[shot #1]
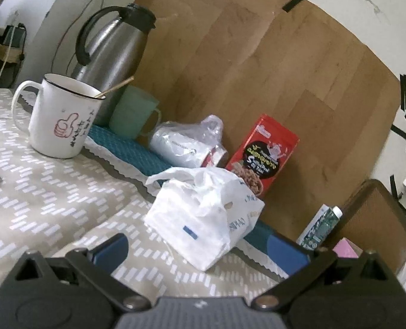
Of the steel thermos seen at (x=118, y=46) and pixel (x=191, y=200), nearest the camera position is pixel (x=191, y=200).
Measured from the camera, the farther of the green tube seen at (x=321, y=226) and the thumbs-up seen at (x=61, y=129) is the green tube.
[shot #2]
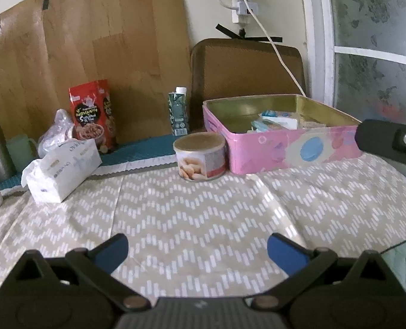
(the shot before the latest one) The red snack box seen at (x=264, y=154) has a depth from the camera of 0.376m.
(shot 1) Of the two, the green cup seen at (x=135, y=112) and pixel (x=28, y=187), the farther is the green cup seen at (x=135, y=112).
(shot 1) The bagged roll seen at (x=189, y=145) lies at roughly 0.423m from the camera.
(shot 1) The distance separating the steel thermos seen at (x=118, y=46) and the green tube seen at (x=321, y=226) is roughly 0.559m.
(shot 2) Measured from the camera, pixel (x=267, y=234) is 0.232m away.
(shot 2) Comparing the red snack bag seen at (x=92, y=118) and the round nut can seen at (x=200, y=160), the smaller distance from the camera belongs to the round nut can.
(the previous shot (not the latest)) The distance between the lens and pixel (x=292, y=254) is 0.100m.
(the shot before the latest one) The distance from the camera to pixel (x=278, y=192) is 0.490m.
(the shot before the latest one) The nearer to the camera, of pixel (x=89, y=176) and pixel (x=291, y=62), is pixel (x=89, y=176).
